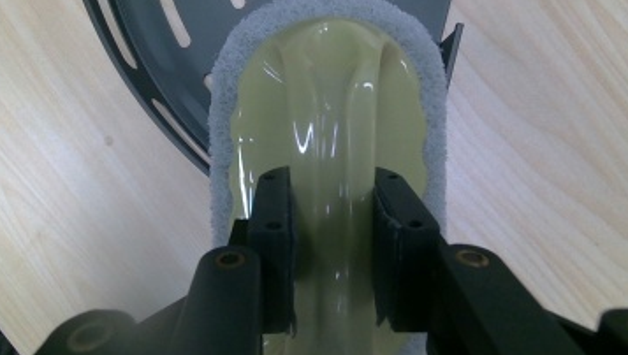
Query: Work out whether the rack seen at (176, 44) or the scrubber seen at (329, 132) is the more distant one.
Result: The rack.
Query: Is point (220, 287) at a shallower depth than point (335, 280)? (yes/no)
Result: Yes.
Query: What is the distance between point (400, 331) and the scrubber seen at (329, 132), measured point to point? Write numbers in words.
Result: Five centimetres.
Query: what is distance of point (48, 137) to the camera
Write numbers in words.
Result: Twenty-four centimetres.
